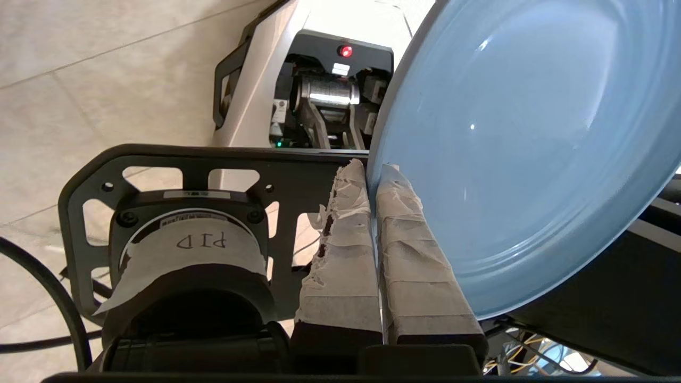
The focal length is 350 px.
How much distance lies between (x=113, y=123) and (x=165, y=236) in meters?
0.93

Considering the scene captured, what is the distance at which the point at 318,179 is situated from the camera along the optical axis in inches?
10.47

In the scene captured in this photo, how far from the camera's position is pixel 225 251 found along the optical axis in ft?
0.66

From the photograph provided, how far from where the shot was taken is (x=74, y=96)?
883mm

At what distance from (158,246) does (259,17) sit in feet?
2.37

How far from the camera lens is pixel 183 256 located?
19.0 cm

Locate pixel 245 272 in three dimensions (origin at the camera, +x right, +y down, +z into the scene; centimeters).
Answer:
(-5.5, 4.3, 19.7)

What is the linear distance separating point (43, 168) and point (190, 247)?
105.8 cm

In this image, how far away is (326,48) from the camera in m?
0.81

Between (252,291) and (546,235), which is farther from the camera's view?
(546,235)

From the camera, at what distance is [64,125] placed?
2.981ft

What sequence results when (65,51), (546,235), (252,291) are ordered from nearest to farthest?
(252,291) → (546,235) → (65,51)

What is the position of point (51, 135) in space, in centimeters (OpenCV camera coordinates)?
(-77.3, -16.2, 91.1)

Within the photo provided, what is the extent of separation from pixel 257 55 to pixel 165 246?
68.1 centimetres

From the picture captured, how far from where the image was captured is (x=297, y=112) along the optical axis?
91.4 centimetres

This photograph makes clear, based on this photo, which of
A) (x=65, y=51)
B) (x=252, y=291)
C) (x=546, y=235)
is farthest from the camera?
(x=65, y=51)

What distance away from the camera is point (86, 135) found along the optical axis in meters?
0.94

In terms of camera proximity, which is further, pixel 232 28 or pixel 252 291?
pixel 232 28

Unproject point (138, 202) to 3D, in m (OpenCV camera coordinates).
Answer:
(-0.129, 0.004, 0.218)

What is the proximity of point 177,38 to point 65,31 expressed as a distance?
24.3cm

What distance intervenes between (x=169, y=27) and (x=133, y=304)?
3.013 feet

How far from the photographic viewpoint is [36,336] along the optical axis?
1.20m
